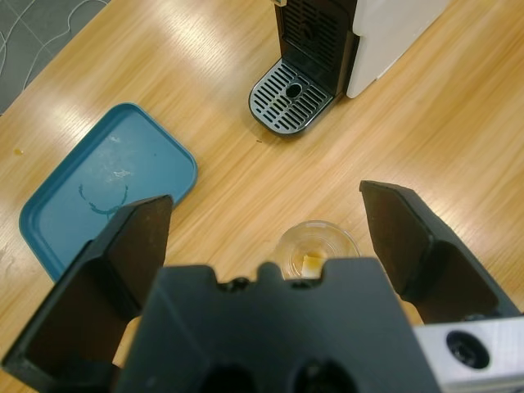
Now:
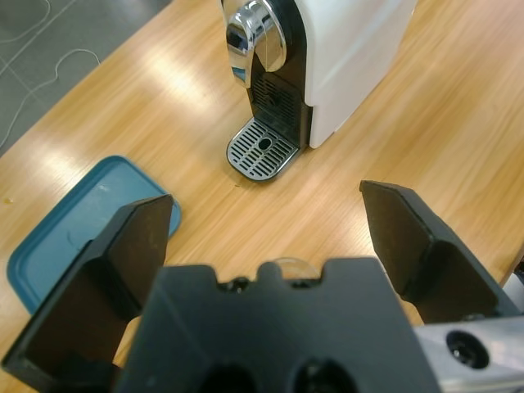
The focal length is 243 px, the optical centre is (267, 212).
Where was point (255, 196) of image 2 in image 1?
[280, 154]
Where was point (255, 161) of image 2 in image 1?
[281, 112]
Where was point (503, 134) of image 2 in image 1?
out of view
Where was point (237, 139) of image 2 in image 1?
[262, 85]
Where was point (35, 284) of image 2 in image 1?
[48, 238]
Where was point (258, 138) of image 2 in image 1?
[286, 84]
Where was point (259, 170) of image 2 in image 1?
[285, 122]
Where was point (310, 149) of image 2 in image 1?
[347, 99]
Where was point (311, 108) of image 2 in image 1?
[358, 40]
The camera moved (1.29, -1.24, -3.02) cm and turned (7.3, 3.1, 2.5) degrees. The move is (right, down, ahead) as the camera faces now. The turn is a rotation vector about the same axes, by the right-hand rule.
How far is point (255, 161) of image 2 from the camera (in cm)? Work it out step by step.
In image 1: (281, 112)
Lens distortion: small
Without the rotation = (281, 112) rotated by (-7.3, -3.1, -2.5) degrees = (264, 146)
Parallax in y = 146 - 161 = -15 px
Pixels from centre = 146 - 212 = -66 px
Depth = (focal length × move down - pixels from centre × move ahead) / parallax = (243 × (-1.24) - (-66) × (-3.02)) / (-15) = (-301.32 - 199.32) / (-15) = -500.64 / (-15) = 33.4 cm
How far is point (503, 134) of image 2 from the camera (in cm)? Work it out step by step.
In image 1: out of view, so can't triangulate
Depth ≈ 32.4 cm
